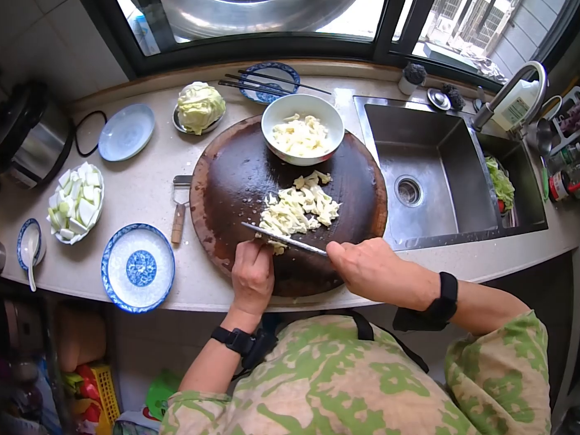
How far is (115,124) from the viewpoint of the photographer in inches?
20.78

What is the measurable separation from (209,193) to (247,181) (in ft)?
0.253

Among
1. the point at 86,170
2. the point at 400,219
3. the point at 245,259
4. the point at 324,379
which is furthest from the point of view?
the point at 400,219

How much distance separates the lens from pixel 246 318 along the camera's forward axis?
37.4cm

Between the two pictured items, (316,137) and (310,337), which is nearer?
(310,337)

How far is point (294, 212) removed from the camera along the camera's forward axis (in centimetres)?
44.8

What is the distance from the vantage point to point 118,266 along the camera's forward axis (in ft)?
1.461

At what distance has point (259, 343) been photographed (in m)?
0.386

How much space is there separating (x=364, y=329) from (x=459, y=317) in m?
0.183

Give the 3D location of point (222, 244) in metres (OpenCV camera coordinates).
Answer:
(-0.121, 0.049, 0.443)

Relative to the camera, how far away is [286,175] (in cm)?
48.1

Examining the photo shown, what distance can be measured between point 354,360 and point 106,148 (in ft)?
2.347

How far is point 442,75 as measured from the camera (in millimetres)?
601

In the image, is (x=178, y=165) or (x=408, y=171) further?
(x=408, y=171)

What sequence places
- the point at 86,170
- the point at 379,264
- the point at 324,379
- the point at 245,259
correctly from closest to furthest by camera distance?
the point at 324,379, the point at 379,264, the point at 245,259, the point at 86,170

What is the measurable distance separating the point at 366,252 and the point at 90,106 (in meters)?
0.842

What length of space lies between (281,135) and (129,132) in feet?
1.376

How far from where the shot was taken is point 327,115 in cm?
47.9

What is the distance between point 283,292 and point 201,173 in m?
0.276

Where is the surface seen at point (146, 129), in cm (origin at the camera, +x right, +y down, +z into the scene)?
(-35.4, -22.3, 53.1)

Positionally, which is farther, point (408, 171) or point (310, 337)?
point (408, 171)

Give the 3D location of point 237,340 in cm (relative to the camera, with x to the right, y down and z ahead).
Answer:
(-7.8, 19.2, 35.4)

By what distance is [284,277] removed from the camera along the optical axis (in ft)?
1.409
